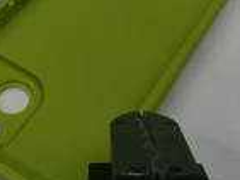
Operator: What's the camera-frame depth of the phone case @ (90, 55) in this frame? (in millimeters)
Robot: Roughly 153 mm.
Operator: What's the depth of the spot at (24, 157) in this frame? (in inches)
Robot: Its depth is about 5.0 in.
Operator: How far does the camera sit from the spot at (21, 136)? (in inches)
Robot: Its depth is about 5.1 in.
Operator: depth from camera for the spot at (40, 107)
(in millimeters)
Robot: Roughly 138 mm.
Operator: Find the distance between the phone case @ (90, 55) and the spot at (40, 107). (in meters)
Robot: About 0.032 m apart.
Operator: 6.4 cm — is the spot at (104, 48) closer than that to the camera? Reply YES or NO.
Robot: NO
